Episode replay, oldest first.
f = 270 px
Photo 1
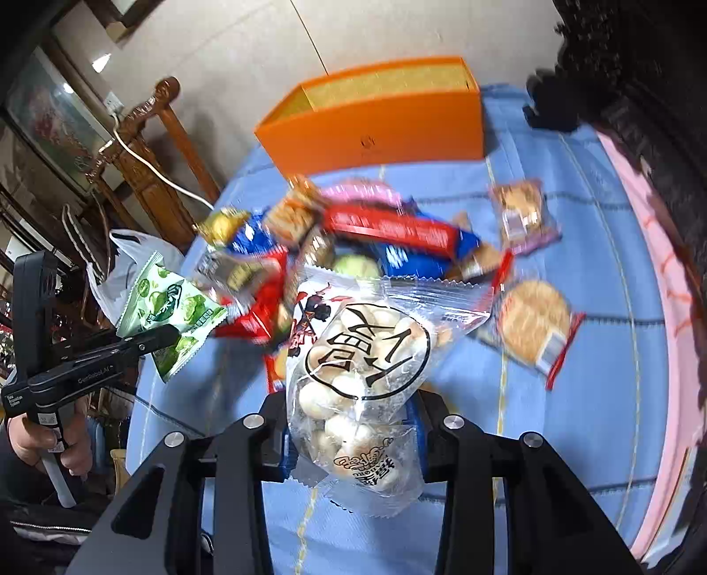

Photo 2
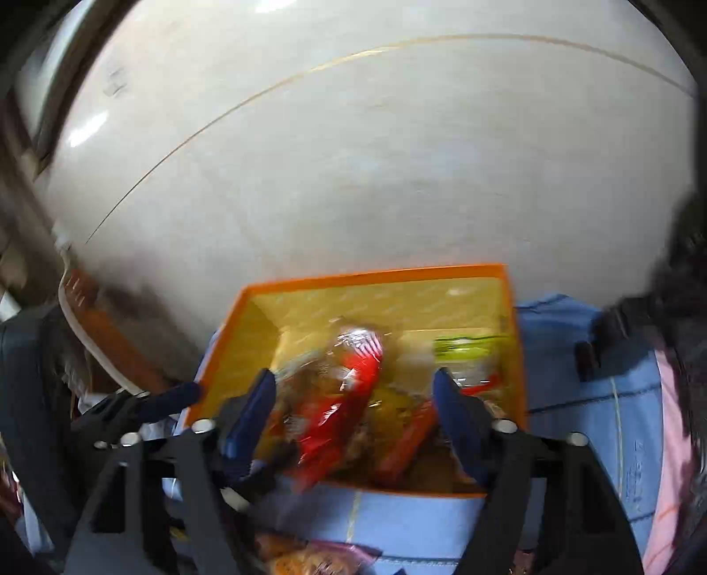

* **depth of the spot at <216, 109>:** 17.4 centimeters
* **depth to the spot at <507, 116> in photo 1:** 34.6 centimeters
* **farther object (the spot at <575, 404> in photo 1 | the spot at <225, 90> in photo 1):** The spot at <225, 90> in photo 1
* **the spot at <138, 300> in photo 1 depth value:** 18.5 centimeters
